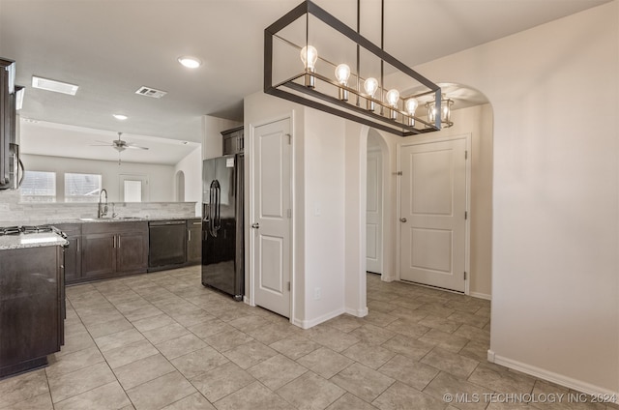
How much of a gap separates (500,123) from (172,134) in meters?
5.40

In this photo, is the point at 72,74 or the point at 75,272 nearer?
the point at 72,74

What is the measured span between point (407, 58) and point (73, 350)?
3733mm

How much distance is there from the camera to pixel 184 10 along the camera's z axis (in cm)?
201

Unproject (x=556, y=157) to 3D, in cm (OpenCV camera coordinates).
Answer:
(169, -33, 210)

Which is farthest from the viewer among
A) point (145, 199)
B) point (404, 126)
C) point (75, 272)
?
point (145, 199)

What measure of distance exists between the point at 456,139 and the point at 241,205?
2974mm

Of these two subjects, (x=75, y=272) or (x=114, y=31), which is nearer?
(x=114, y=31)

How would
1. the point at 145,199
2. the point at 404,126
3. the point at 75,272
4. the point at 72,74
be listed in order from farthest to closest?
the point at 145,199 > the point at 75,272 > the point at 72,74 > the point at 404,126

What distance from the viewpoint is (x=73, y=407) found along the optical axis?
1813 millimetres

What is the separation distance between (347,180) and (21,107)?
14.3 ft

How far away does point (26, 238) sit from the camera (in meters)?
2.54

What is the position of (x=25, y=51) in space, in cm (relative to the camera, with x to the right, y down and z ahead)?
(-237, -128, 256)

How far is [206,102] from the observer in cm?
390

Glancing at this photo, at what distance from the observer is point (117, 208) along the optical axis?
18.3 feet

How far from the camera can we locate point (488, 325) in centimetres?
303

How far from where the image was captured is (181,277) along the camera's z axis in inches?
196

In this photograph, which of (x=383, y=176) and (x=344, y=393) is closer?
(x=344, y=393)

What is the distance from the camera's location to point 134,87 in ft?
11.1

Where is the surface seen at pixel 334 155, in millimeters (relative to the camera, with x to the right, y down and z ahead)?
(262, -528, 3252)

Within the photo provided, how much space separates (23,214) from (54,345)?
337 centimetres

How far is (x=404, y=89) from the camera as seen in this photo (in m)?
2.82

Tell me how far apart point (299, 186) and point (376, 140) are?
2.29 meters
